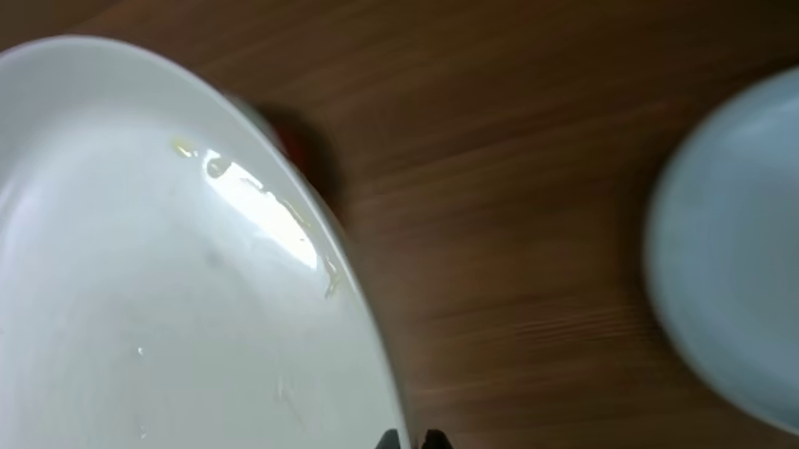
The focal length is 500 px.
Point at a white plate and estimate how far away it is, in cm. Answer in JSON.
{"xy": [778, 219], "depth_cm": 24.4}
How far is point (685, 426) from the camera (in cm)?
25.8
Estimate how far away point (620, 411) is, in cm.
26.8
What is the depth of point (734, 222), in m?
0.25
